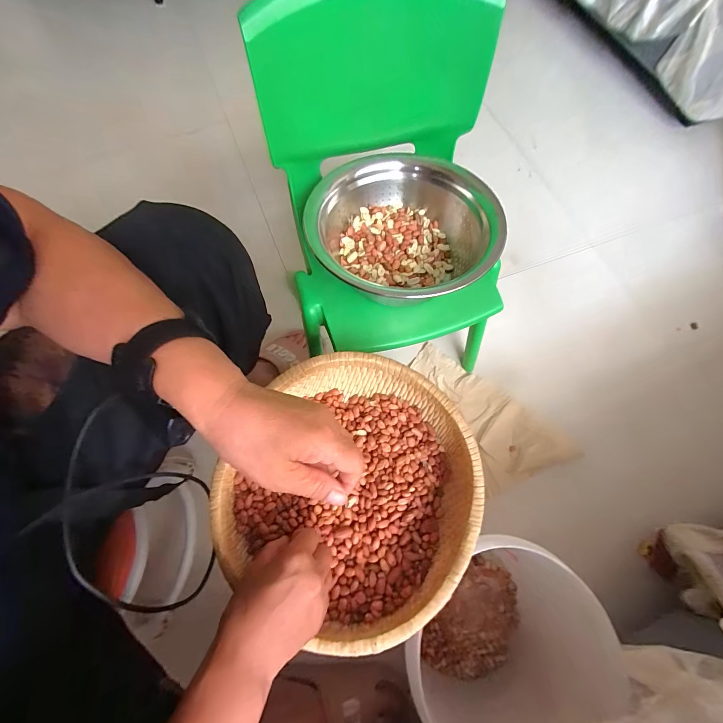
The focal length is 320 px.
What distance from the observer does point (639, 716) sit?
0.329m

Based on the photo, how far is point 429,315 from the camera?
0.468 m

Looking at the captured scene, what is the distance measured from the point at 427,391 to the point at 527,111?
1653 millimetres

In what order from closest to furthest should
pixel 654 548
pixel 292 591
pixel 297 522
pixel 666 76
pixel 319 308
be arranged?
1. pixel 292 591
2. pixel 297 522
3. pixel 319 308
4. pixel 654 548
5. pixel 666 76

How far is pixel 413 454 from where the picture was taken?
41.7 cm

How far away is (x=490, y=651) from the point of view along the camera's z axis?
0.535 metres

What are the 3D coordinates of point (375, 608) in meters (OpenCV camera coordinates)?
(0.015, 0.262, 0.343)

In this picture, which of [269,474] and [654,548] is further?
[654,548]

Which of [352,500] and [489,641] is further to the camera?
[489,641]

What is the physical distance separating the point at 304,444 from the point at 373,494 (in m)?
0.206

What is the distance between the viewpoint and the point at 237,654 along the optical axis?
240mm

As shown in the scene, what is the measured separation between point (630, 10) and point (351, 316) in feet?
4.501

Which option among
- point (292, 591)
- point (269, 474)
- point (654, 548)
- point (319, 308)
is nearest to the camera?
point (269, 474)

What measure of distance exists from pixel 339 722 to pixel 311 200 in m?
0.728

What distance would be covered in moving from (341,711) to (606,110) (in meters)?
1.960

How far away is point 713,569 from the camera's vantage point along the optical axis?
49.2 cm

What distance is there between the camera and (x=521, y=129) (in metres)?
1.428

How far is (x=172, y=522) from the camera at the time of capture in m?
0.617

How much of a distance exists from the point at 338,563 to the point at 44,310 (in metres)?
0.358

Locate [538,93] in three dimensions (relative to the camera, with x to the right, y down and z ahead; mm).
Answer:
(755, -1143, 1377)

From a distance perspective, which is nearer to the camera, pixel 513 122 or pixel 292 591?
pixel 292 591

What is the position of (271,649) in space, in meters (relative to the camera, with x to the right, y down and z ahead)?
(-0.071, 0.226, 0.254)

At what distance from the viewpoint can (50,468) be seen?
298mm
